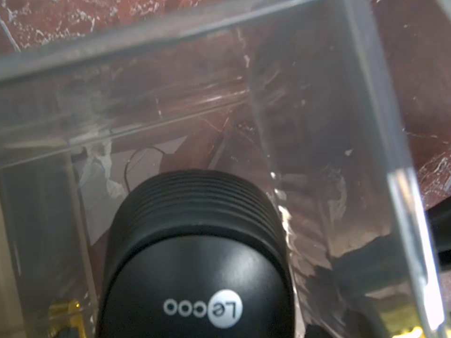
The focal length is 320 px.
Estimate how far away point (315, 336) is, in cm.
8.8
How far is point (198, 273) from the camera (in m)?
0.083
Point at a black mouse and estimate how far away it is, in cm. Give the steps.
Position in the image: (196, 321)
Endpoints: (100, 307), (293, 307)
Apparent size = 293 − 100 = 193 px
Physical size ≈ 5.3 cm
Distance = focal length × physical size ÷ apparent size = 320 × 5.3 ÷ 193 = 8.8 cm
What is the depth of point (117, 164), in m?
0.201
